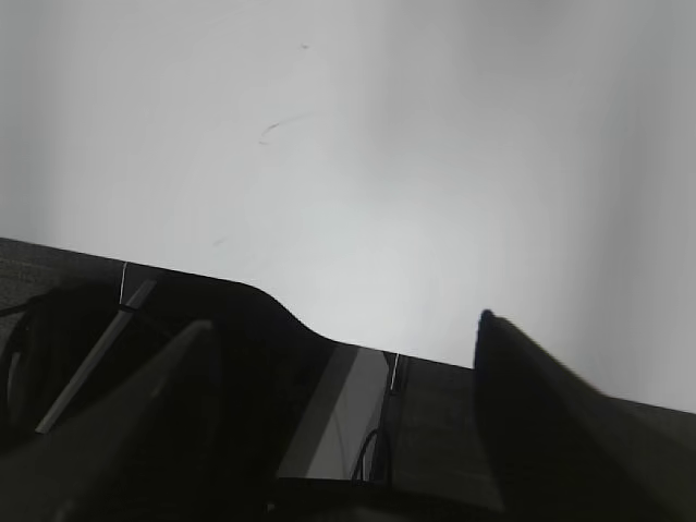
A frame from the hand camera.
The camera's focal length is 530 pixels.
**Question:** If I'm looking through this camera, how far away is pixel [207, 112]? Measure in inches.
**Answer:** approx. 12.2 inches

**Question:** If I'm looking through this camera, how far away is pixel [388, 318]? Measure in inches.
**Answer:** approx. 12.5 inches

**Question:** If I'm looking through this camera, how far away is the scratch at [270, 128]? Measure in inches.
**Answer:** approx. 12.1 inches

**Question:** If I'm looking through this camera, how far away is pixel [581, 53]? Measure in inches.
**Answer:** approx. 10.8 inches

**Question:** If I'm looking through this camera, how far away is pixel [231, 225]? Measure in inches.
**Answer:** approx. 12.7 inches

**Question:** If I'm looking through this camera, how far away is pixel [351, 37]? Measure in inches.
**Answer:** approx. 11.4 inches

